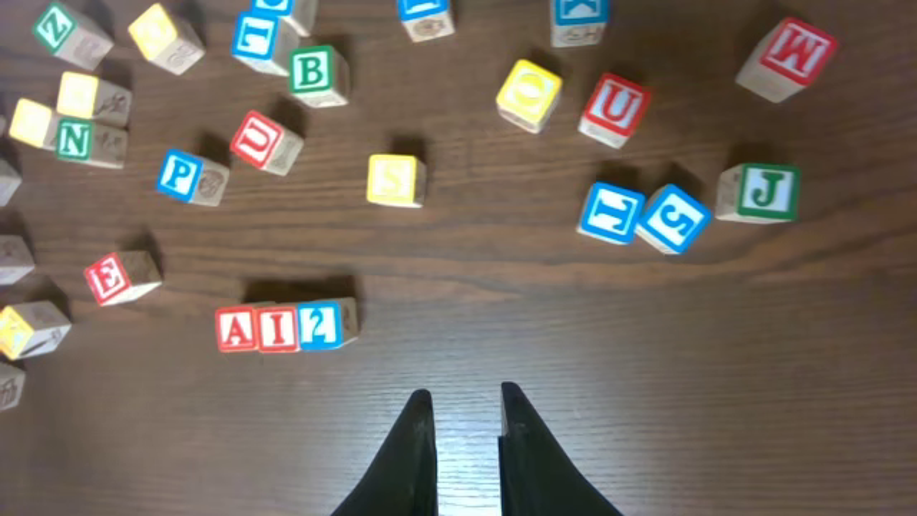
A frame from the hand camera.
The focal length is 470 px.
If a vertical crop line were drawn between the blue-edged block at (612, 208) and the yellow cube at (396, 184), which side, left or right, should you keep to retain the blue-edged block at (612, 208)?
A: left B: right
B

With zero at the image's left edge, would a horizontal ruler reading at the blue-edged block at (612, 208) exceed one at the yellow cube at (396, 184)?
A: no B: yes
B

